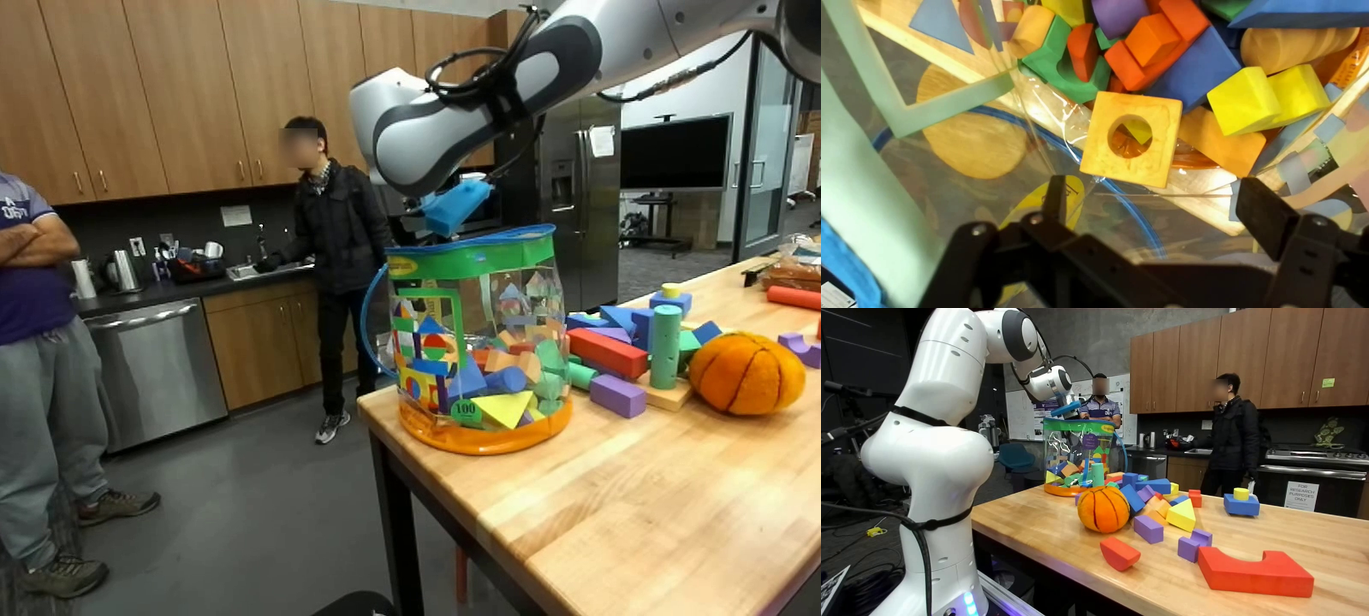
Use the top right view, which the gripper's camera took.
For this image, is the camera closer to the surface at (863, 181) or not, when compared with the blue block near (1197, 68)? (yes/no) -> yes
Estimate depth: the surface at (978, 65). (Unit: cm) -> around 20.8 centimeters
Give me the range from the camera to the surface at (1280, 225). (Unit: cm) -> around 12.5 centimeters
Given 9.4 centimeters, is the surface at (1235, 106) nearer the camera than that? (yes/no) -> no
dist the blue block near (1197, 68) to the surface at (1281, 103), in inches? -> around 2.6 inches
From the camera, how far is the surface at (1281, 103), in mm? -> around 235 millimeters
